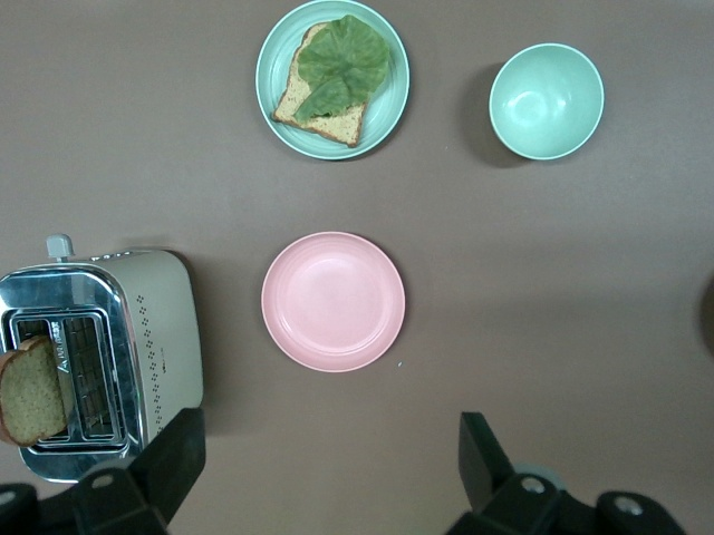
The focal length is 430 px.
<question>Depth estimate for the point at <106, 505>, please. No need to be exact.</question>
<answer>Approximately 95 mm.</answer>
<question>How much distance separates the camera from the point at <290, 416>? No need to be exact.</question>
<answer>I'd say 646 mm.</answer>
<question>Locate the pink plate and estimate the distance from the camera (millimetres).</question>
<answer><331, 301>, 615 mm</answer>
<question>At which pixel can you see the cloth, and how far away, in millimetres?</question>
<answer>I can't spot any cloth.</answer>
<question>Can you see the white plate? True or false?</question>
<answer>false</answer>
